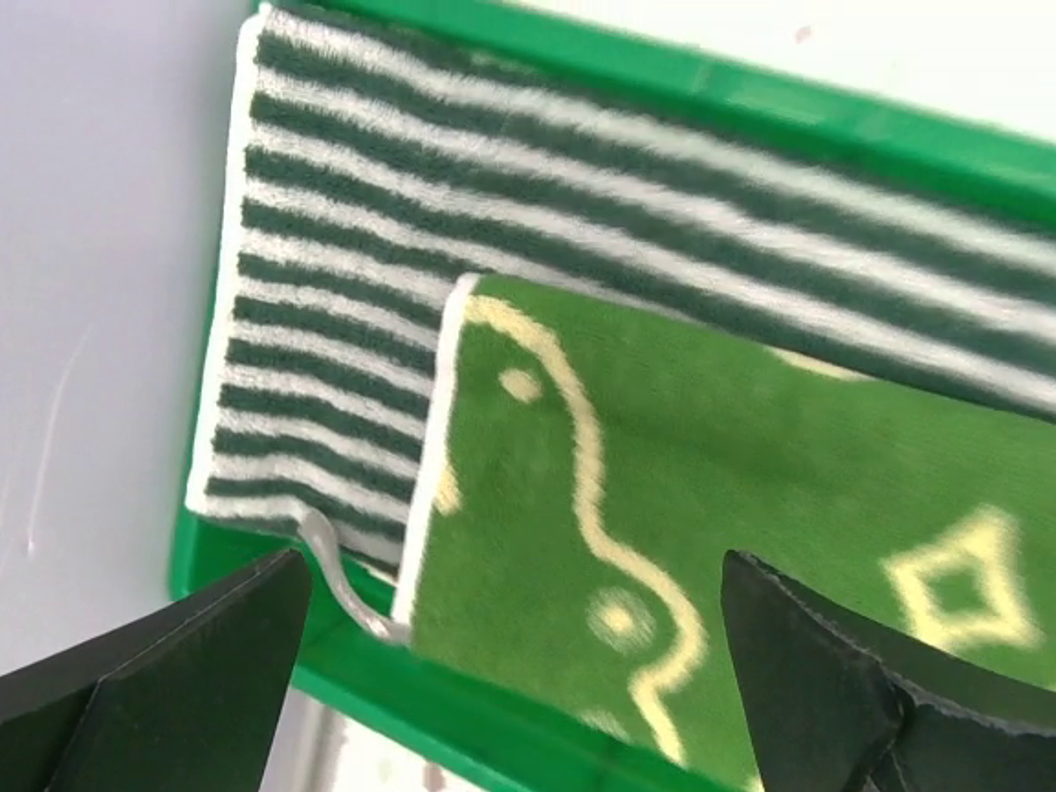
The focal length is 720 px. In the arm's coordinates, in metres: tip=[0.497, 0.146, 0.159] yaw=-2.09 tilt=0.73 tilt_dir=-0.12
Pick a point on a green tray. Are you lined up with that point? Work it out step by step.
Green tray: pixel (778, 107)
Spot straight below the gripper: (599, 488)
Error right in the picture ~ 0.045 m
Error up in the picture ~ 0.104 m
Picture right, in the arm's axes = (cos(yaw), sin(yaw)) = (cos(-2.09), sin(-2.09)) = (-0.496, -0.868)
Picture up, in the arm's axes = (-sin(yaw), cos(yaw)) = (0.868, -0.496)
Move = error right * picture right + error up * picture up = 0.045 * (-0.496, -0.868) + 0.104 * (0.868, -0.496) = (0.068, -0.091) m
Goal = tip + move = (0.497, 0.146) + (0.068, -0.091) = (0.565, 0.055) m
Distance to move = sqrt(0.068**2 + (-0.091)**2) = 0.114 m
Lined up (within 0.02 m)? 0.114 >= 0.02, so no
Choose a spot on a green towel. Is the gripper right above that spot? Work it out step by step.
Green towel: pixel (576, 495)
Spot straight below the gripper: (599, 488)
Error right in the picture ~ -0.007 m
Error up in the picture ~ -0.003 m
Picture right, in the arm's axes = (cos(yaw), sin(yaw)) = (cos(-2.09), sin(-2.09)) = (-0.496, -0.868)
Picture up, in the arm's axes = (-sin(yaw), cos(yaw)) = (0.868, -0.496)
Move = error right * picture right + error up * picture up = -0.007 * (-0.496, -0.868) + (-0.003) * (0.868, -0.496) = (0.001, 0.008) m
Goal = tip + move = (0.497, 0.146) + (0.001, 0.008) = (0.498, 0.154) m
Distance to move = sqrt(0.001**2 + 0.008**2) = 0.008 m
Lined up (within 0.02 m)? 0.008 < 0.02, so yes
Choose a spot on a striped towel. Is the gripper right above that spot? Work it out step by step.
Striped towel: pixel (356, 239)
Spot straight below the gripper: (599, 488)
Error right in the picture ~ -0.088 m
Error up in the picture ~ 0.076 m
Picture right, in the arm's axes = (cos(yaw), sin(yaw)) = (cos(-2.09), sin(-2.09)) = (-0.496, -0.868)
Picture up, in the arm's axes = (-sin(yaw), cos(yaw)) = (0.868, -0.496)
Move = error right * picture right + error up * picture up = -0.088 * (-0.496, -0.868) + 0.076 * (0.868, -0.496) = (0.110, 0.039) m
Goal = tip + move = (0.497, 0.146) + (0.110, 0.039) = (0.607, 0.185) m
Distance to move = sqrt(0.110**2 + 0.039**2) = 0.117 m
Lined up (within 0.02 m)? 0.117 >= 0.02, so no
